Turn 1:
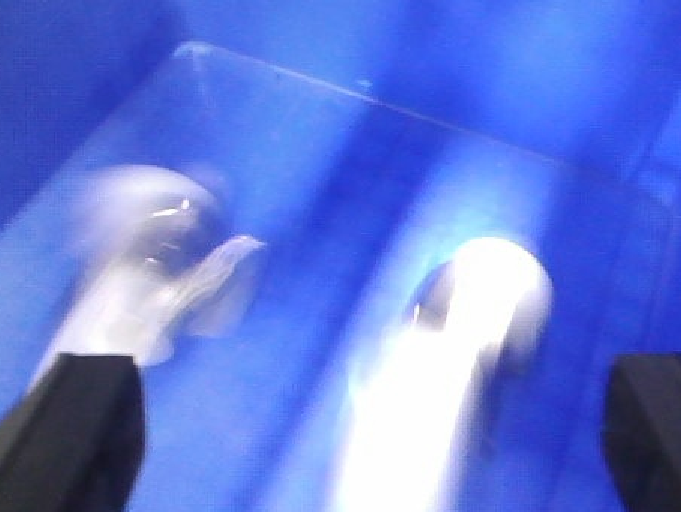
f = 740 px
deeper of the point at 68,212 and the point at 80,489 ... the point at 68,212
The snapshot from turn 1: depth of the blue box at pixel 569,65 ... 34.8 cm
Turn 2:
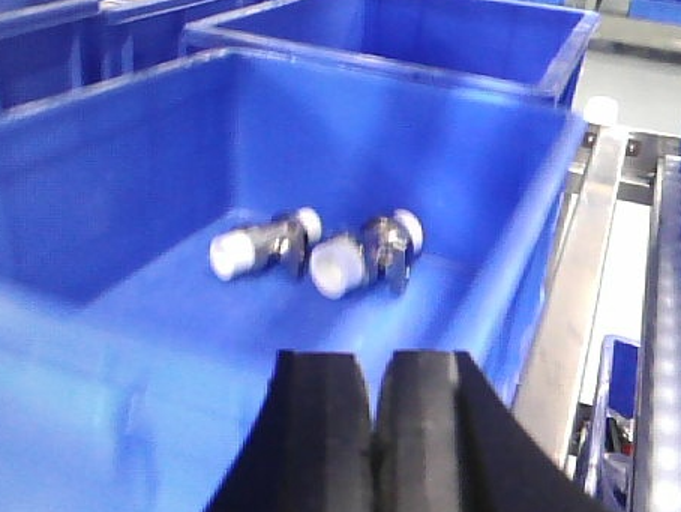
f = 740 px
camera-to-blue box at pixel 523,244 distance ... 36.4 cm
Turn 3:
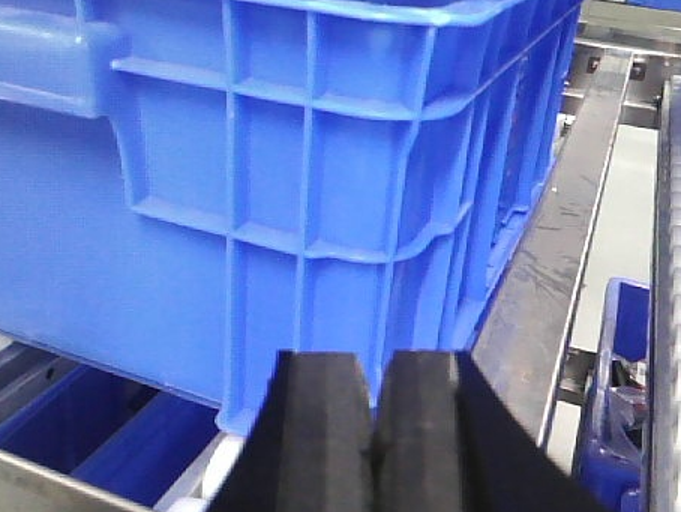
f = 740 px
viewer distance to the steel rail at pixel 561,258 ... 42.0 cm
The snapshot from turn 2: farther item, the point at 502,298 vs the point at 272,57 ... the point at 272,57
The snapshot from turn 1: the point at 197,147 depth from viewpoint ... 41.3 cm
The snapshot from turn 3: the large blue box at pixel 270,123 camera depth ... 22.9 cm
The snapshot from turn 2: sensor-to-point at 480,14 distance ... 101.8 cm
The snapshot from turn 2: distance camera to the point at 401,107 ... 62.3 cm
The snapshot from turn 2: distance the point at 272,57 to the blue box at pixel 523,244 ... 36.6 cm
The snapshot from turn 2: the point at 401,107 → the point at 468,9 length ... 47.4 cm
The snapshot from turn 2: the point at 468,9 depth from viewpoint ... 102.2 cm
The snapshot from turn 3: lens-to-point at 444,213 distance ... 26.2 cm
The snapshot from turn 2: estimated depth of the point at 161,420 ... 27.1 cm
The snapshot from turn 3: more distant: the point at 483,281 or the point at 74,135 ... the point at 483,281
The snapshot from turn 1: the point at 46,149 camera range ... 35.3 cm
